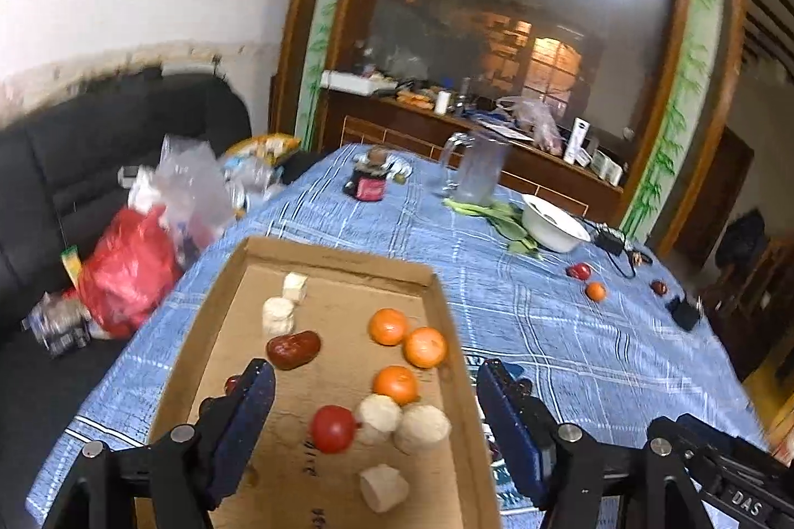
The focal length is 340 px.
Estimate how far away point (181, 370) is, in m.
0.190
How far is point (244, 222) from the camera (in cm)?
40.3
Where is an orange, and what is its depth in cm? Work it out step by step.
Location: (425, 348)
Endpoints: (410, 333), (439, 362)
Size in pixels = √((439 − 410)² + (362 − 333)²) = 41 px
Real size ≈ 3.5 cm
Distance from the camera = focal length × real size / size in pixels = 340 × 3.5 / 41 = 29.0 cm
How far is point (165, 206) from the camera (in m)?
0.625
